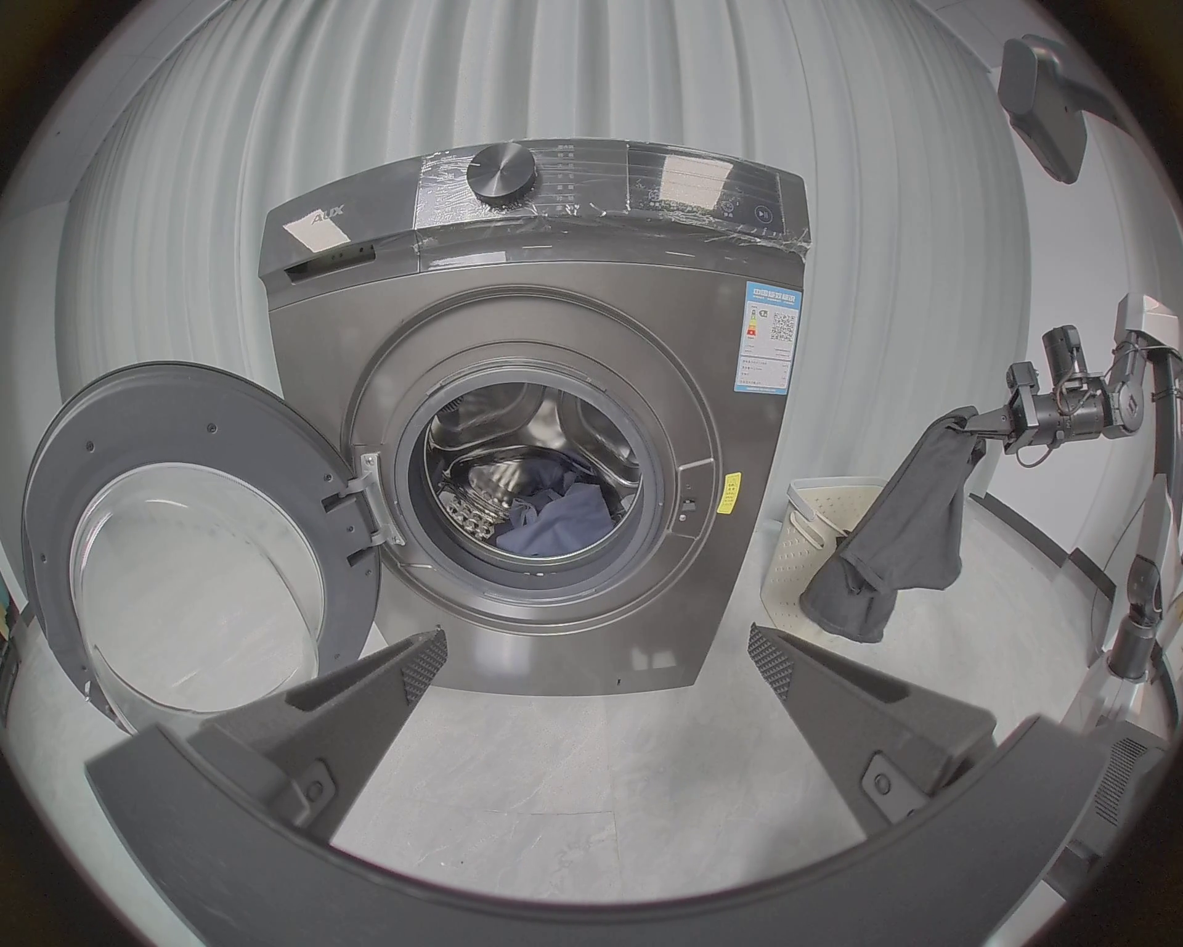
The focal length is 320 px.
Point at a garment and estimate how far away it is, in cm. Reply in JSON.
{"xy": [860, 587], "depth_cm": 44.5}
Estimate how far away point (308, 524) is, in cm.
26.7
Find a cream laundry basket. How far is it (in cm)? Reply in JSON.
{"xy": [827, 504], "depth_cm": 70.0}
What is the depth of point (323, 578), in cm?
28.8
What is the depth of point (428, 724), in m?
0.485
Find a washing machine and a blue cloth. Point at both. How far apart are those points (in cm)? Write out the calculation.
Washing machine: at (536, 350), depth ≈ 29.4 cm
Blue cloth: at (573, 521), depth ≈ 56.0 cm
Gap in the image plane ≈ 20.4 cm
Depth gap = 56.0 − 29.4 = 26.6 cm
Straight-line distance = √(gap in the image plane² + depth gap²) = √(20.4² + 26.6²) = 33.5 cm
